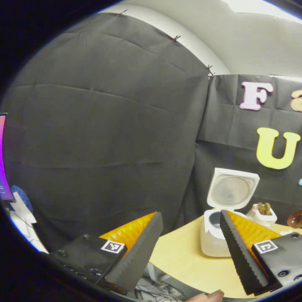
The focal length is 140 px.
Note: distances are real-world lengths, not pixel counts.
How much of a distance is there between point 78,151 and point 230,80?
5.249 ft

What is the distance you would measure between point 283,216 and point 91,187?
1.445 meters

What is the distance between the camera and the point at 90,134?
2.235 feet

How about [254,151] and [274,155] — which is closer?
[274,155]

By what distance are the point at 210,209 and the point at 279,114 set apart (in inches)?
48.27

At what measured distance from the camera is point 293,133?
0.584 m

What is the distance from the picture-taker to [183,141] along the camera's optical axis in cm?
117.8

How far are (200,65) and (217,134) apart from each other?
951 mm

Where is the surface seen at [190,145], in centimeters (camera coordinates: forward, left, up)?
(125.1, -38.1, 5.9)

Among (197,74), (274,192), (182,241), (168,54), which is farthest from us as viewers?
(197,74)

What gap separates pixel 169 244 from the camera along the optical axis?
0.533 m

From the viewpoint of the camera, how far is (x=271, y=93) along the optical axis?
2.446 ft

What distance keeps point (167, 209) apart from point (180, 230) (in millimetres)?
513

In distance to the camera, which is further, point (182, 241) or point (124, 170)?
point (124, 170)

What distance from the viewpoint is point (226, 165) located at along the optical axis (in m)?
1.049

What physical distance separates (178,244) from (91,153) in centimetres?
72.0

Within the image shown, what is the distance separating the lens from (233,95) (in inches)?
42.05

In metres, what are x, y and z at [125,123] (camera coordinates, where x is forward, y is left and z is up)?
(0.811, 0.165, 0.186)

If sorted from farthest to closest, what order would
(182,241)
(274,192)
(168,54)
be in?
(168,54), (274,192), (182,241)

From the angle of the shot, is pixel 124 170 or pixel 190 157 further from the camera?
pixel 190 157

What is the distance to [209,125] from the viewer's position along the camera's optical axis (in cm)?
124.8

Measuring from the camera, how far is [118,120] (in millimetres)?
774

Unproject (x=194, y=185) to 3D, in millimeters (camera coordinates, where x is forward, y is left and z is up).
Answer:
(1278, -431, -414)
